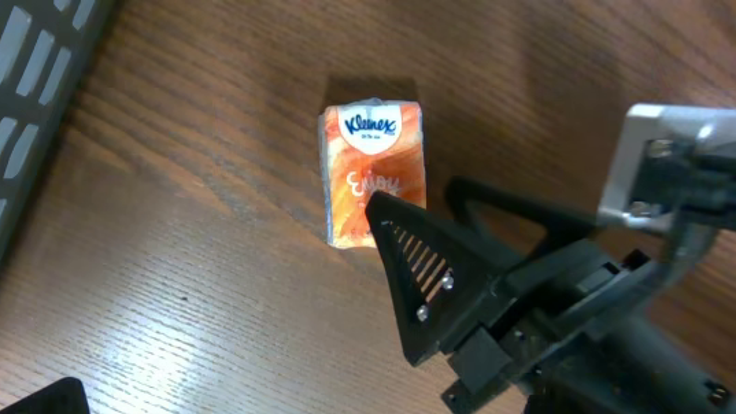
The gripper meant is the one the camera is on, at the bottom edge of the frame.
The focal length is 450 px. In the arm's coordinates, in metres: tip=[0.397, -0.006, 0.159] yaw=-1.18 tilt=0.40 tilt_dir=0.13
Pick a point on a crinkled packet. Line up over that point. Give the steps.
Crinkled packet: at (372, 129)
Going straight down, the gripper lands at: (271, 285)
Error right in the picture ≈ 0.052 m
Error up in the picture ≈ 0.086 m
Picture right, in the arm's axes = (cos(yaw), sin(yaw)) = (cos(-1.18), sin(-1.18)) = (0.381, -0.925)
Picture up, in the arm's axes = (-sin(yaw), cos(yaw)) = (0.925, 0.381)
Move = error right · picture right + error up · picture up = 0.052 · (0.381, -0.925) + 0.086 · (0.925, 0.381) = (0.099, -0.015) m
Target = tip + move = (0.397, -0.006) + (0.099, -0.015) = (0.496, -0.021) m
Length of the move = √(0.099² + (-0.015)²) = 0.100 m
Lined up before moving (within 0.02 m)? 0.100 ≥ 0.02, so no
